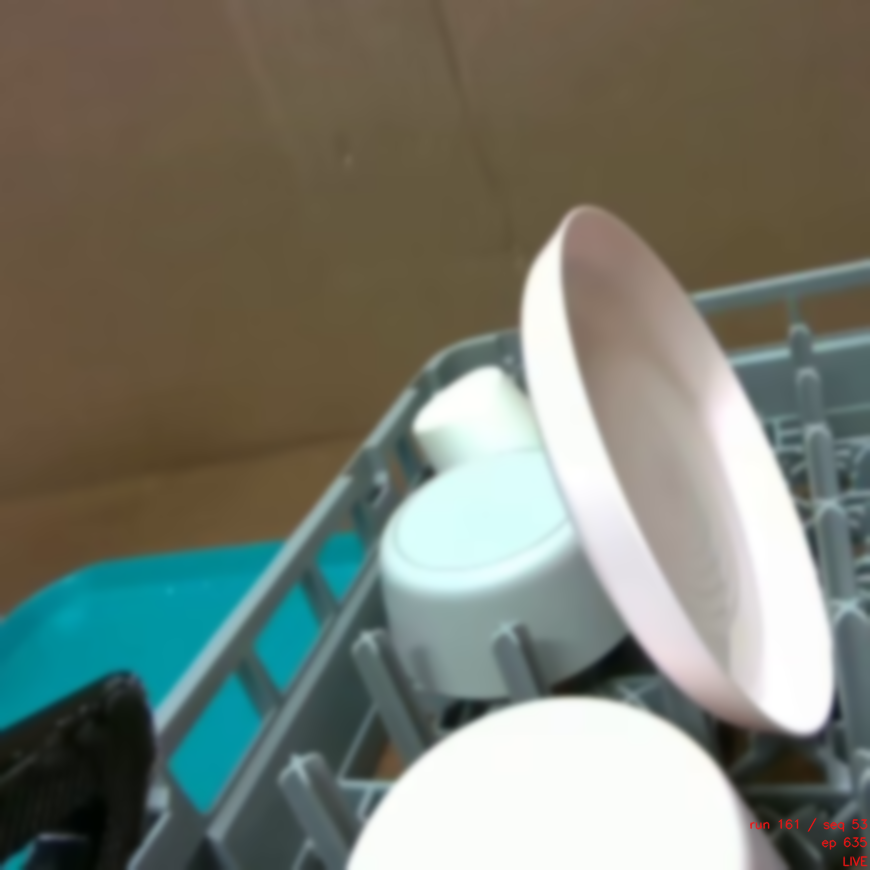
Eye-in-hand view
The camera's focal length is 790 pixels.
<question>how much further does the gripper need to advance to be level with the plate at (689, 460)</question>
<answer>21.6cm</answer>
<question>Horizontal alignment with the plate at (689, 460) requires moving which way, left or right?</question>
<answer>right</answer>
